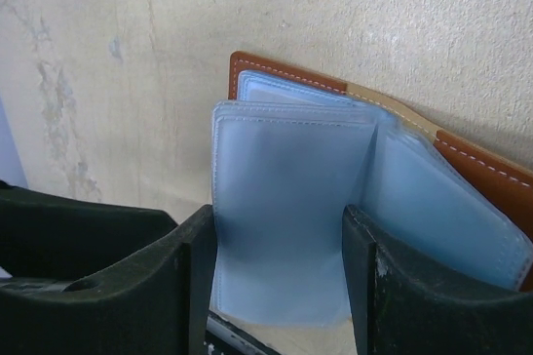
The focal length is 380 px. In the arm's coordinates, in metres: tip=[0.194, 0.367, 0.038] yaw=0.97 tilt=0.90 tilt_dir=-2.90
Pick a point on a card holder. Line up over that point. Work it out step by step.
Card holder: pixel (288, 160)
Where the gripper would land: (280, 213)
Offset right in the picture ≈ 0.010 m
Offset up in the picture ≈ 0.025 m
Picture right, in the arm's axes = (cos(yaw), sin(yaw)) = (cos(0.97), sin(0.97)) = (0.565, 0.825)
Picture up, in the arm's axes = (-sin(yaw), cos(yaw)) = (-0.825, 0.565)
Move = offset right × picture right + offset up × picture up = 0.010 × (0.565, 0.825) + 0.025 × (-0.825, 0.565) = (-0.015, 0.022) m
Target = tip + move = (0.194, 0.367) + (-0.015, 0.022) = (0.179, 0.389) m
Distance to move = √((-0.015)² + 0.022²) = 0.027 m
Lined up before the move (within 0.02 m)? 0.027 ≥ 0.02, so no
